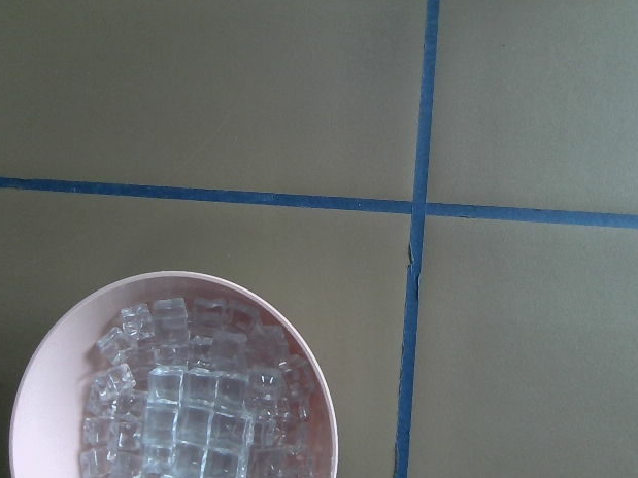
<question>Would you say the point at (192, 447) sits under 23cm away from the camera? Write 1 for yes and 0 for no.</question>
<answer>0</answer>
<question>Could you check which is nearer to the camera, the point at (235, 398) or the point at (383, 45)? Tell me briefly.</question>
<answer>The point at (235, 398), it seems.</answer>
<question>Give the depth of the point at (35, 257) relative to the camera. Measure in centimeters. Tell me briefly.</question>
<answer>It's roughly 41cm from the lens.</answer>
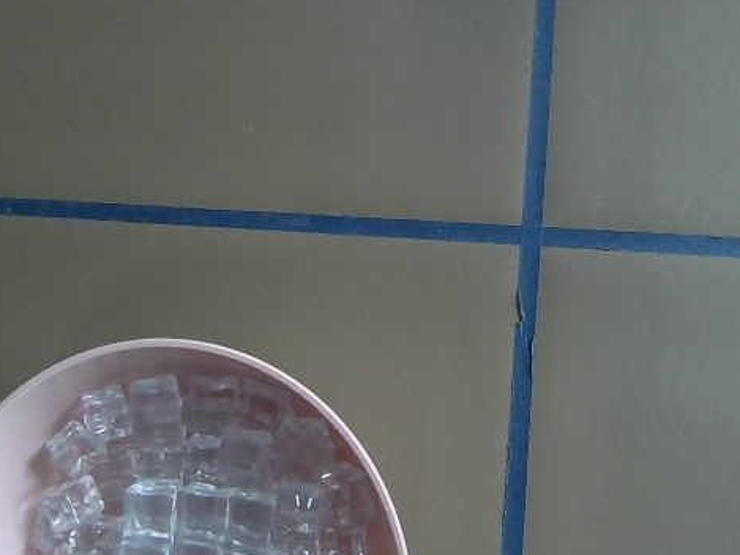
<question>Would you say the point at (545, 169) sits under 20cm away from the camera? Write 1 for yes and 0 for no.</question>
<answer>0</answer>
<question>Could you check which is nearer to the camera, the point at (190, 508) or the point at (352, 131)? Tell me briefly.</question>
<answer>The point at (190, 508), it seems.</answer>
<question>Give the depth of the point at (595, 336) relative to the camera. Measure in centimeters. Tell me briefly.</question>
<answer>It's roughly 37cm from the lens.</answer>
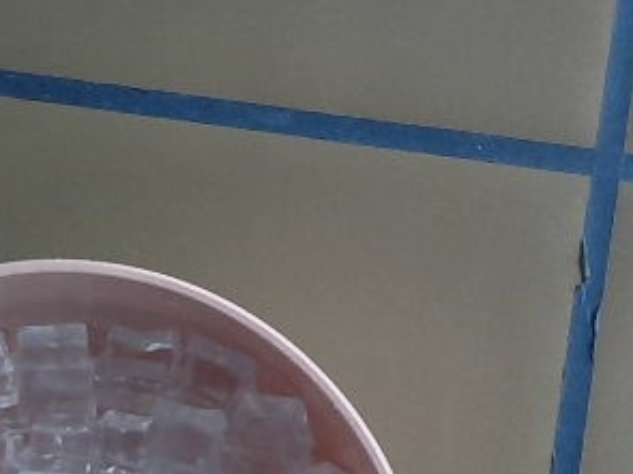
<question>Would you say the point at (601, 65) sits under 20cm away from the camera? Write 1 for yes and 0 for no.</question>
<answer>0</answer>
<question>Give the depth of the point at (509, 43) relative to the camera. Measure in centimeters. Tell me briefly.</question>
<answer>It's roughly 36cm from the lens.</answer>
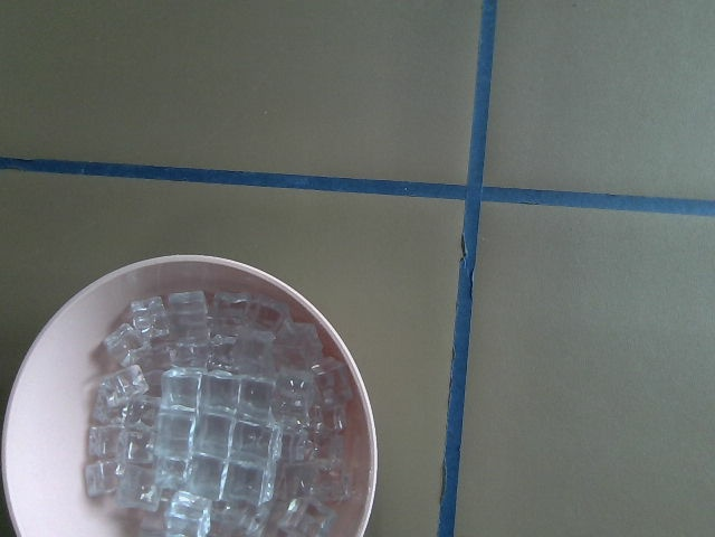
<question>Would you say the point at (307, 370) sits under 10cm away from the camera? Write 1 for yes and 0 for no.</question>
<answer>0</answer>
<question>Give the depth of the point at (480, 455) relative to the camera. Measure in centimeters. Tell me briefly.</question>
<answer>It's roughly 34cm from the lens.</answer>
